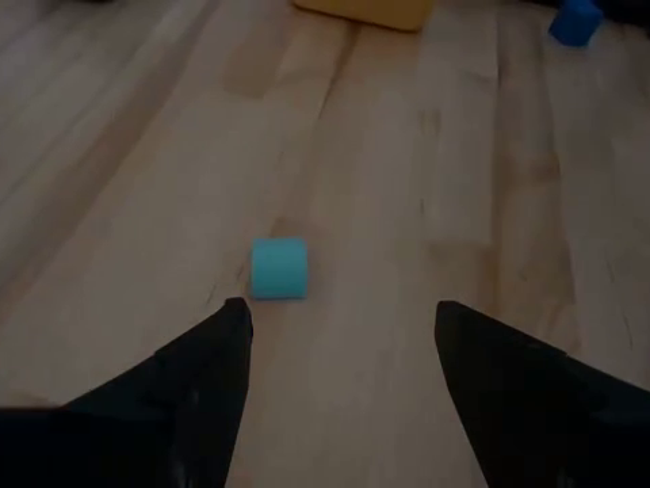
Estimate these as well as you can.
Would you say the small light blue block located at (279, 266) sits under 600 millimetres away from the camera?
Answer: yes
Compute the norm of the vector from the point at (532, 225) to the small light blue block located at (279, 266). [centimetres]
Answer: 17.4 centimetres
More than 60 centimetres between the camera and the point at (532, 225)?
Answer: no
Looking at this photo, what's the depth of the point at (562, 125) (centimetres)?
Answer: 36.1 centimetres
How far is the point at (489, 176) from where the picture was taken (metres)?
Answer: 0.315 metres
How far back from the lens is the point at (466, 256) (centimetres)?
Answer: 27.1 centimetres
